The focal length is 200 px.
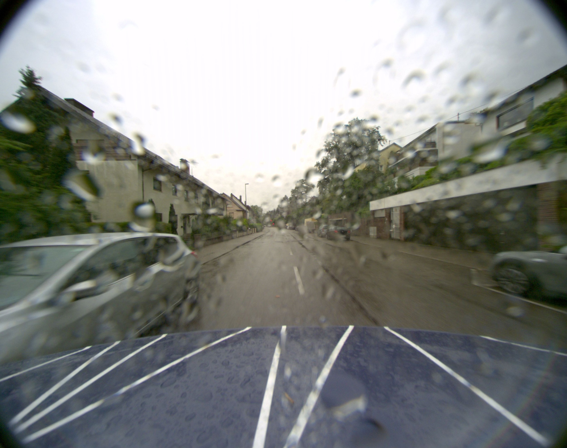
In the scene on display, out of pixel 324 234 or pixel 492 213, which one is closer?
pixel 492 213

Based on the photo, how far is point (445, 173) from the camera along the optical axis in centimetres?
1159

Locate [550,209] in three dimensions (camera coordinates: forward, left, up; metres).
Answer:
(6.67, -8.91, 0.57)

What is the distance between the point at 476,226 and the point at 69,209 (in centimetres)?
1561

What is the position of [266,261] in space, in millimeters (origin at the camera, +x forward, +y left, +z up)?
(9270, 848, -1627)

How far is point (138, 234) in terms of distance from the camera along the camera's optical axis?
28.1ft

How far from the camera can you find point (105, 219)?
1375cm

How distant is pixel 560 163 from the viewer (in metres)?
6.45

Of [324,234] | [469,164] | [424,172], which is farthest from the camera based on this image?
[424,172]

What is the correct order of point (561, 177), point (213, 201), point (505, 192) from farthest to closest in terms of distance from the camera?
point (213, 201)
point (505, 192)
point (561, 177)

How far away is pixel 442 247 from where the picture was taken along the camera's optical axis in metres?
11.3

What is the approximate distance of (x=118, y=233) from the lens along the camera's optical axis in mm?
7962

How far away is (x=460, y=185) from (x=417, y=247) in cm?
429

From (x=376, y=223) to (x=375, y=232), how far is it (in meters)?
0.89

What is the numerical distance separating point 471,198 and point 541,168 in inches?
110

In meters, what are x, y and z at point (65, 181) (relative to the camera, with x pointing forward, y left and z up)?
(8.99, 9.89, 2.00)

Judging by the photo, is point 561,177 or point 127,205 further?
point 127,205

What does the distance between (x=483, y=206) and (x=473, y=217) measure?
689 millimetres

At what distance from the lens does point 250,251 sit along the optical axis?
13.0 metres

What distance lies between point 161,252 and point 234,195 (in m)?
70.9

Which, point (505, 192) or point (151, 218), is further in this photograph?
point (151, 218)

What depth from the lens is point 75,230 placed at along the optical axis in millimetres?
5133

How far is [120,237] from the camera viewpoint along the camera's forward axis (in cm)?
798
